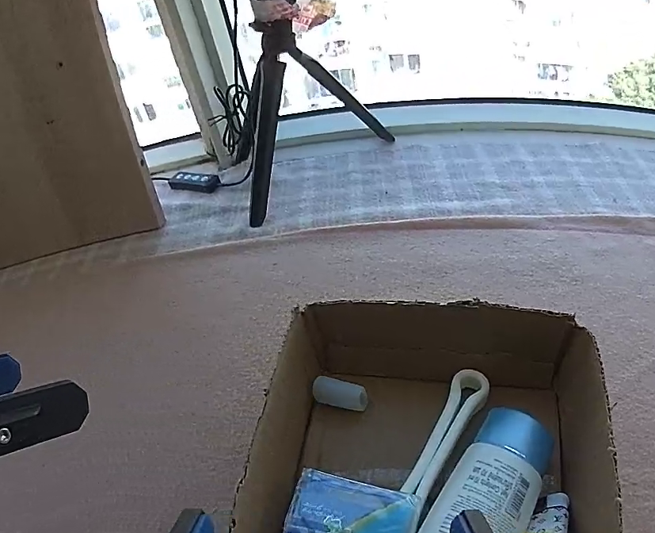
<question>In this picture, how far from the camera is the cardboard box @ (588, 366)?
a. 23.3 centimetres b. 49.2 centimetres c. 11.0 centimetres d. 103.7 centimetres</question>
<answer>a.</answer>
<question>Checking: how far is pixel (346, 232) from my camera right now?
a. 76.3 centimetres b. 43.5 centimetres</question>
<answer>b.</answer>
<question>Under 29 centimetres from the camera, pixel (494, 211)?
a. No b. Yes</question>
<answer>a.</answer>
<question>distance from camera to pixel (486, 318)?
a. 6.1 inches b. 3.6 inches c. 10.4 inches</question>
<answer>c.</answer>
